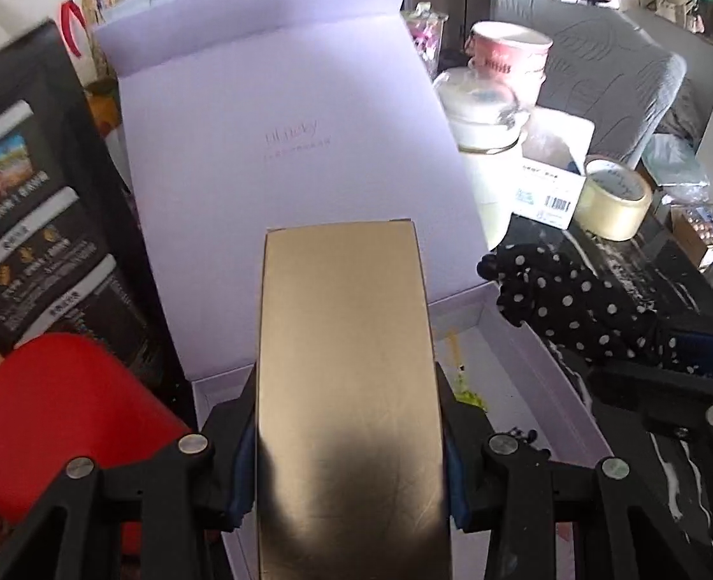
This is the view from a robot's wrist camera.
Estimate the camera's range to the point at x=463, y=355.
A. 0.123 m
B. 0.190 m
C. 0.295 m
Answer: C
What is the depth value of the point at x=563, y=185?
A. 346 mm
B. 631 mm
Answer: A
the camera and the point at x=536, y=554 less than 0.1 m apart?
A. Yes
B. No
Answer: A
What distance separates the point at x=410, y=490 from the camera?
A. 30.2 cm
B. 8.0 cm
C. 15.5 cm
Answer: B
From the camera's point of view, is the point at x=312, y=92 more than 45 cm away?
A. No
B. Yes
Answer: A
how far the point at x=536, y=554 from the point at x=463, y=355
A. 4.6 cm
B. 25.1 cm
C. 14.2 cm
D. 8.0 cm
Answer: B
